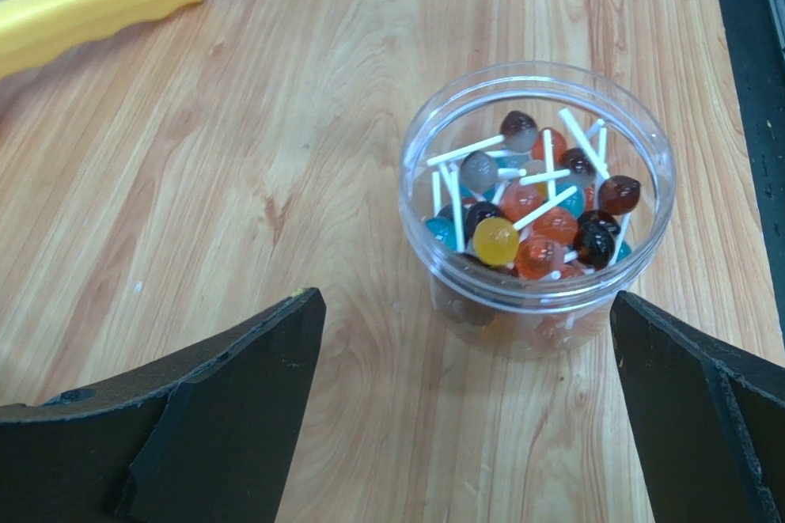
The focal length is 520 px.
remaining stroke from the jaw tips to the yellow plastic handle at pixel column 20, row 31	13.5 cm
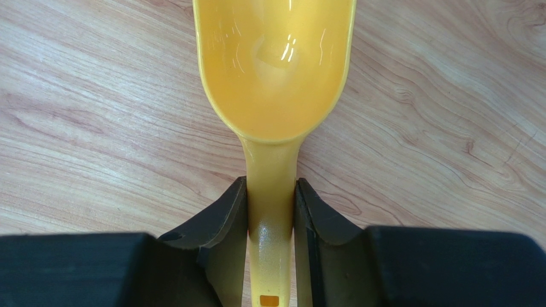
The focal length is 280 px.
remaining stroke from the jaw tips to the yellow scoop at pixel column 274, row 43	2.9 cm
